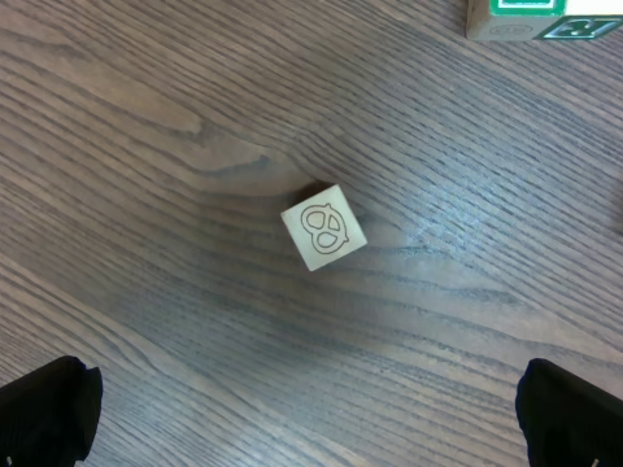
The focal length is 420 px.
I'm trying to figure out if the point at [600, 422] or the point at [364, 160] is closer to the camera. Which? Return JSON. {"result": "point at [600, 422]"}
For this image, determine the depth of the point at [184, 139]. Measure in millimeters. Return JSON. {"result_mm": 220}
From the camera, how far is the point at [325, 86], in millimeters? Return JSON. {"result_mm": 214}
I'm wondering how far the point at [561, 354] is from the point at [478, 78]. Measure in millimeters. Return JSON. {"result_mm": 148}
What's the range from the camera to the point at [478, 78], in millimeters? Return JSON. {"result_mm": 211}
